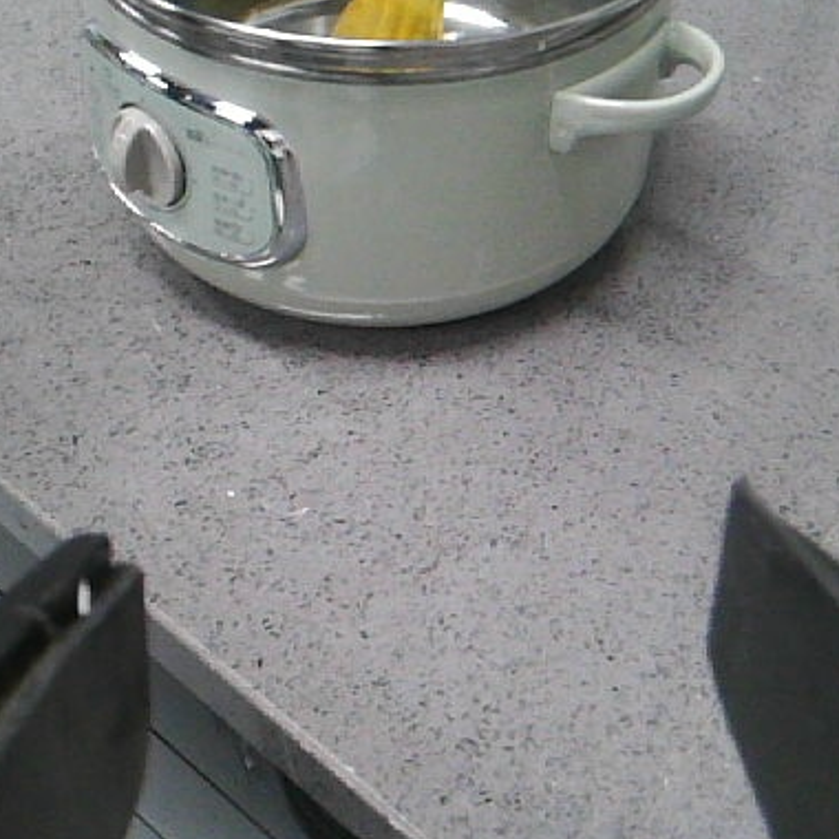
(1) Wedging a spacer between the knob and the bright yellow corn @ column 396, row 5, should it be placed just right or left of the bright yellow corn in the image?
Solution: Left.
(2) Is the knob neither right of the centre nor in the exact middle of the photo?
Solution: Yes.
